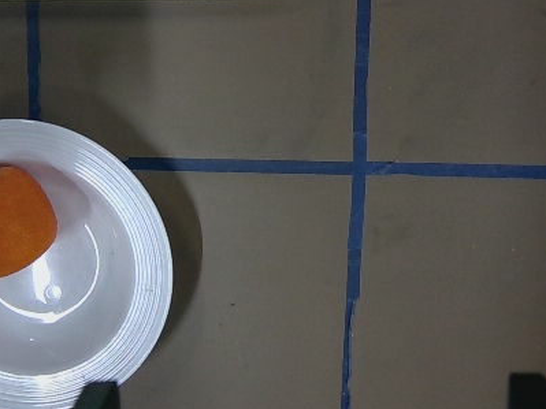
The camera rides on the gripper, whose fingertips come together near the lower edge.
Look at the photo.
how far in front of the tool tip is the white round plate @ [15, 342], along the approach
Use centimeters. 32.4cm.
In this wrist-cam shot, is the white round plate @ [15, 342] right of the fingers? No.
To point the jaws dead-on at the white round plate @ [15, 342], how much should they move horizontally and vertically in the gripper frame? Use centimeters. 20.6cm left, 12.0cm down.
